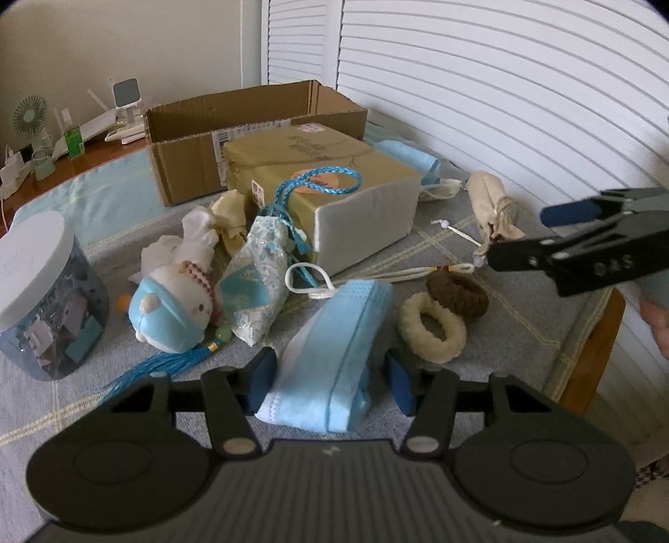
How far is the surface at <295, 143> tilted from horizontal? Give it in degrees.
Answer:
3°
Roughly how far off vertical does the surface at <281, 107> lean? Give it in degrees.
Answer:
2°
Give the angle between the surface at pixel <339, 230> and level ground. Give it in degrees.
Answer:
88°
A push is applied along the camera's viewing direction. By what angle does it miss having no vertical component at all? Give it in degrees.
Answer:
46°
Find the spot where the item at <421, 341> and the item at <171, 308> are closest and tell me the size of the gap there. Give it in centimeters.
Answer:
10.2 cm
